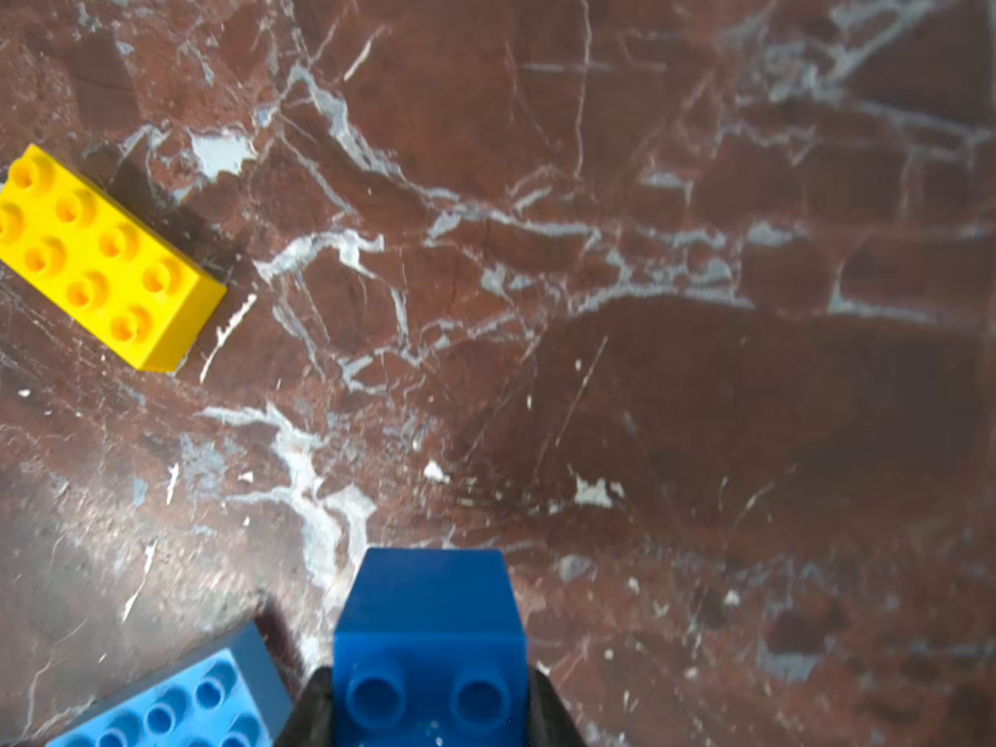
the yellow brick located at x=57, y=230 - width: 3.2 cm.
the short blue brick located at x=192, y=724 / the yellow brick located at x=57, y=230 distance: 14.1 cm.
